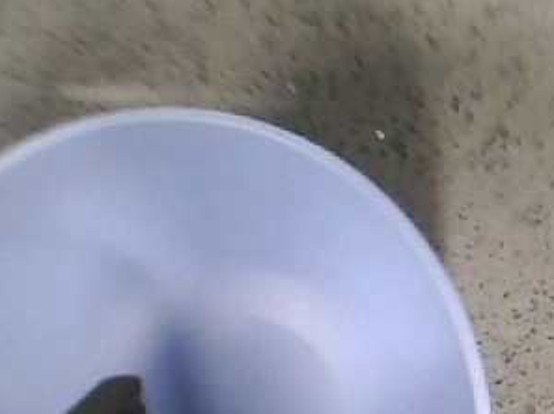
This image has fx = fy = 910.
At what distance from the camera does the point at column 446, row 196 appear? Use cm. about 27.0 cm
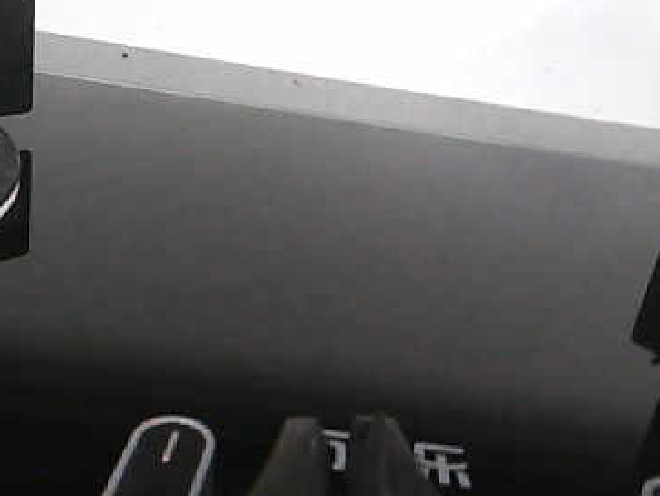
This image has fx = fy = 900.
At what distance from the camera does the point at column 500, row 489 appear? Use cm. about 23.5 cm
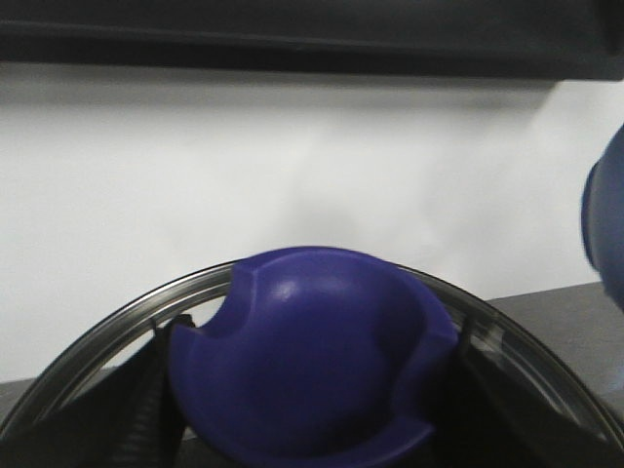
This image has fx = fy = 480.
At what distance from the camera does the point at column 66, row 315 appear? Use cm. about 43.1 cm
